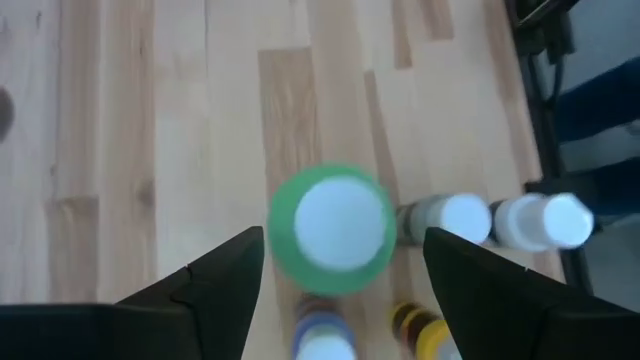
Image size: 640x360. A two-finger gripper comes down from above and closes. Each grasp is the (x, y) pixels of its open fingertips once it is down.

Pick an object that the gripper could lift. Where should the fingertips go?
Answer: [[278, 154], [366, 307]]

